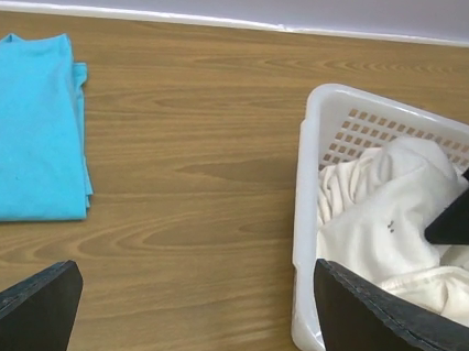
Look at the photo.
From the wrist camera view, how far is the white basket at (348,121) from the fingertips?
32.6 cm.
